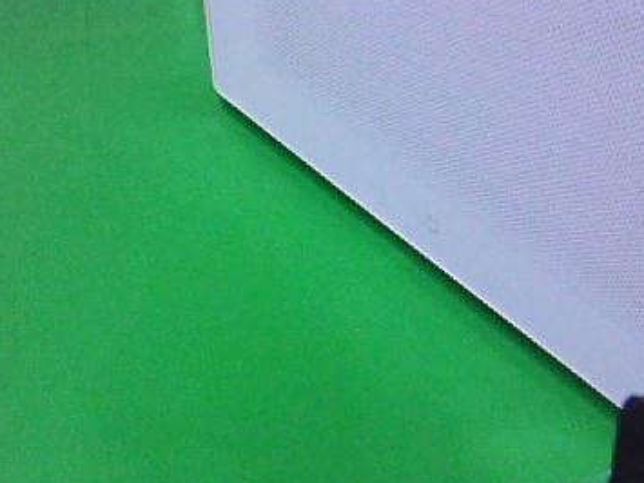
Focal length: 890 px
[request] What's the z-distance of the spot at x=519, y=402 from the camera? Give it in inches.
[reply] 16.1
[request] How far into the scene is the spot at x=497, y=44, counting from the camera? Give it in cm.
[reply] 32.8
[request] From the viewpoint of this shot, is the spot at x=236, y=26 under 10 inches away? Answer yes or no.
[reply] No
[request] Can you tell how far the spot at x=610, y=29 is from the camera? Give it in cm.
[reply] 28.6
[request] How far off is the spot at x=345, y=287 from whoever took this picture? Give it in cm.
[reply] 45.3
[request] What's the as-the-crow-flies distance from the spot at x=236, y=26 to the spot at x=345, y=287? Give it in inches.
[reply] 6.0
